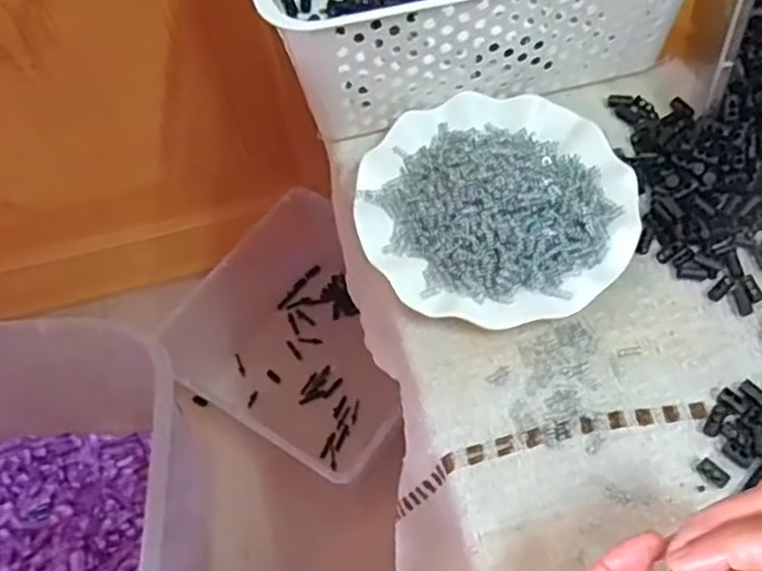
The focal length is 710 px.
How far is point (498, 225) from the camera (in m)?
0.44
